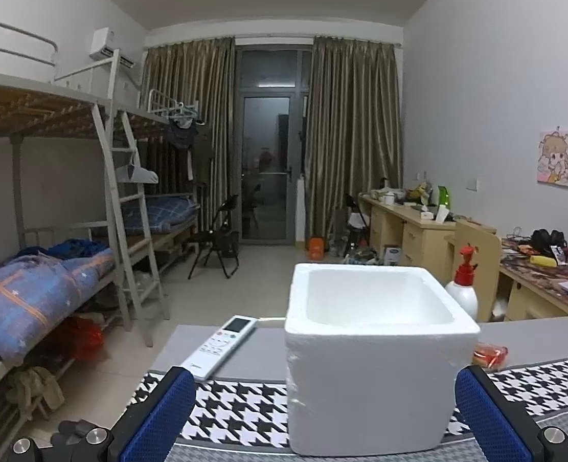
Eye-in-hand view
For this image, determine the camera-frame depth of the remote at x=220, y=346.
0.46 metres.
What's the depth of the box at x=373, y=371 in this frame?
0.24 metres.
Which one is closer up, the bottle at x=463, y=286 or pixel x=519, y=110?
The bottle at x=463, y=286.
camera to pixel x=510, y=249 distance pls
1.15 metres.
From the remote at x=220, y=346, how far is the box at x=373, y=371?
0.29 metres.
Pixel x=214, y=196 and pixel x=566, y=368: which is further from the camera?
Pixel x=214, y=196.
